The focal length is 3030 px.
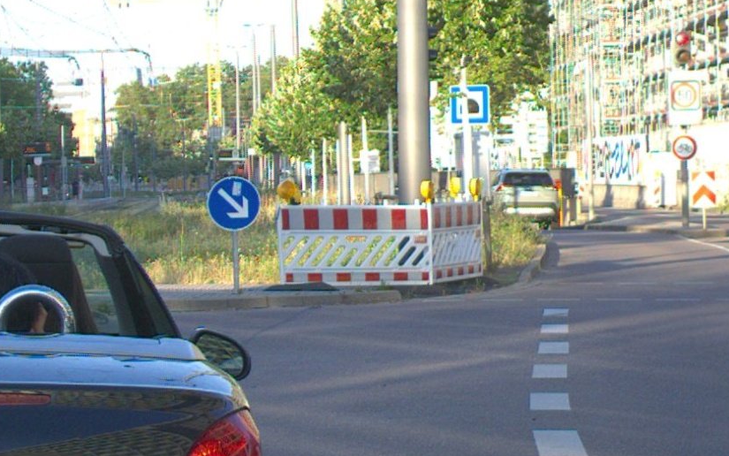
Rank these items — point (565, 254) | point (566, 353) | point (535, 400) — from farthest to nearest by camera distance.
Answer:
point (565, 254), point (566, 353), point (535, 400)

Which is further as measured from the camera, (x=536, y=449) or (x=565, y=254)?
(x=565, y=254)

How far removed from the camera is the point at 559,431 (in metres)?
17.8

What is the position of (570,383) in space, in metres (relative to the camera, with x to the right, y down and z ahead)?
(1.48, 1.11, 21.77)

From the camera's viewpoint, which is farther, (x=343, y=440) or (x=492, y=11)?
(x=492, y=11)

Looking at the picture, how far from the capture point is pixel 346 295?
3444 centimetres

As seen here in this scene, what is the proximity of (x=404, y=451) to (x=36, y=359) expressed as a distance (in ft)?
31.8

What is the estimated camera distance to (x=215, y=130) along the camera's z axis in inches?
1323

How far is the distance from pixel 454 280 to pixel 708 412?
1702 cm

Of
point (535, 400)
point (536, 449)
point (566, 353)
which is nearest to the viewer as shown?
point (536, 449)

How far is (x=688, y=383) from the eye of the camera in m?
21.7

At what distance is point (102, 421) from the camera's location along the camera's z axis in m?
6.34

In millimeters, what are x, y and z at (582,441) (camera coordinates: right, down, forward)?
(1232, 1195, 17133)

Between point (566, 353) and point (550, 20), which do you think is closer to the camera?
point (566, 353)

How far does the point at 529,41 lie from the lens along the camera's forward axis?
40869 mm

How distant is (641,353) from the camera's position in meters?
25.1

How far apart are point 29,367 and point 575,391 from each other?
14.5m

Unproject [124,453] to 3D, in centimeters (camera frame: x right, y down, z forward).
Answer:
(-50, 47, 631)

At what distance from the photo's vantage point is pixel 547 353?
83.5ft

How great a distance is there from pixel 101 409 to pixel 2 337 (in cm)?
91

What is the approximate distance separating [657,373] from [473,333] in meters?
5.64

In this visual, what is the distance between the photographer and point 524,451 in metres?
16.6

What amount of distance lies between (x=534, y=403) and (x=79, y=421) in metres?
13.8
